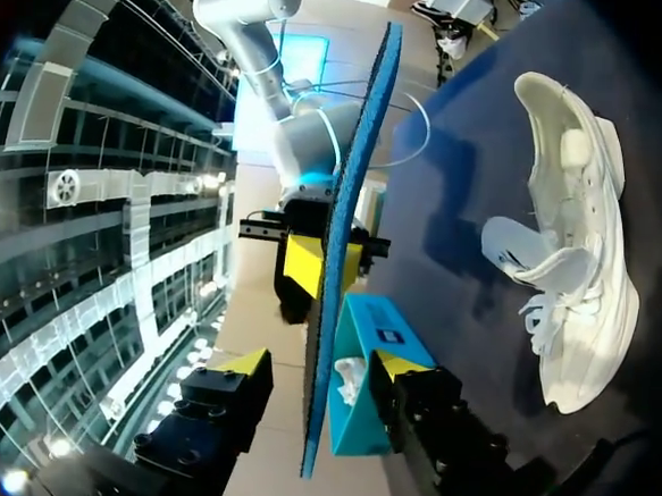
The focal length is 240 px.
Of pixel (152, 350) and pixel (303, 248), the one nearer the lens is pixel (303, 248).
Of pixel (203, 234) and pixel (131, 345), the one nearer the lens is pixel (131, 345).
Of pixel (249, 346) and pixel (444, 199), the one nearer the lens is pixel (444, 199).
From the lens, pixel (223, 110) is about 5.59 m away.
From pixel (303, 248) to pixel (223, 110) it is 7.41 m.
